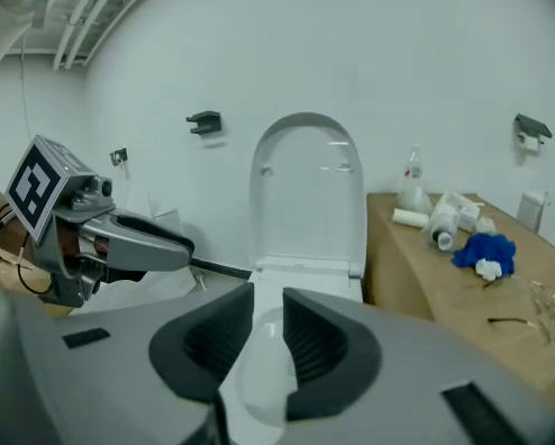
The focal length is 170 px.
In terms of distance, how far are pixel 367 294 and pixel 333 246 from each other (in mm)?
196

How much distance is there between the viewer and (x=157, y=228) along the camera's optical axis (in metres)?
0.18

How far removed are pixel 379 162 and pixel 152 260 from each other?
0.79 metres

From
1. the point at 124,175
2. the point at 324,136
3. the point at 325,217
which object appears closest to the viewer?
the point at 324,136

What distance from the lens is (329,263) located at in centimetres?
56.1

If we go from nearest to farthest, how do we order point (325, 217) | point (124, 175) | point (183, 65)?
point (325, 217), point (183, 65), point (124, 175)

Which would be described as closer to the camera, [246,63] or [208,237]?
[246,63]

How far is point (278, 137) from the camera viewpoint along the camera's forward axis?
19.88 inches

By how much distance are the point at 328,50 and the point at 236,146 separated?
2.044ft

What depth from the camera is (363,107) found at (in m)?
0.55

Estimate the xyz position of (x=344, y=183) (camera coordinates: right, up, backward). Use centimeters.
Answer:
(20.7, 11.7, -49.5)

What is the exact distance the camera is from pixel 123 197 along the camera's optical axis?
1201 millimetres

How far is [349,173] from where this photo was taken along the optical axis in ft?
1.58

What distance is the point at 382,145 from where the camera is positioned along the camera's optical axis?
0.59 m

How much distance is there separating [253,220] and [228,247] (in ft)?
2.02

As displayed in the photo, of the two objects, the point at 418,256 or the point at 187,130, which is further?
the point at 187,130

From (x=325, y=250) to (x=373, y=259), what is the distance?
0.16 m

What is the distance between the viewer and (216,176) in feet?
2.99

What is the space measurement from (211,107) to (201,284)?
3.867 ft

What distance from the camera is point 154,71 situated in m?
0.71

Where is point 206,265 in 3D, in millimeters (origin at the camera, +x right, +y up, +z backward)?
(-549, -344, -1246)

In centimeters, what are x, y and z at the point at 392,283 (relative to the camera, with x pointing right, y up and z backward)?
(26.2, -14.5, -34.3)
